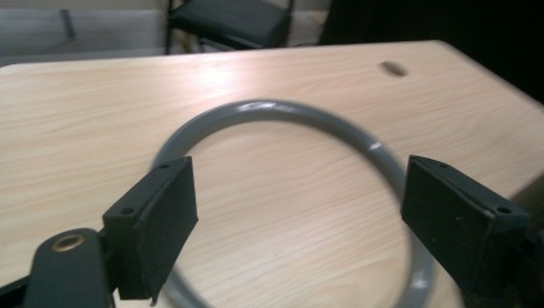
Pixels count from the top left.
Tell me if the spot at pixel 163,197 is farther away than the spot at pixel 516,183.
nope
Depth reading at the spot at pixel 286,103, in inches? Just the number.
12.8
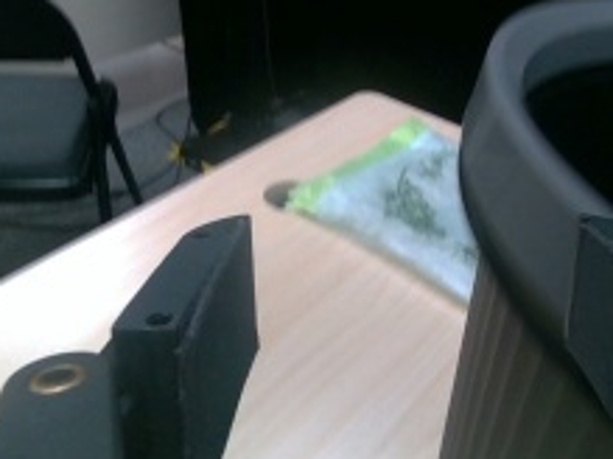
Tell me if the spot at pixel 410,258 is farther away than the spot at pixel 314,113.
nope
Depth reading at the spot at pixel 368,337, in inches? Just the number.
18.2
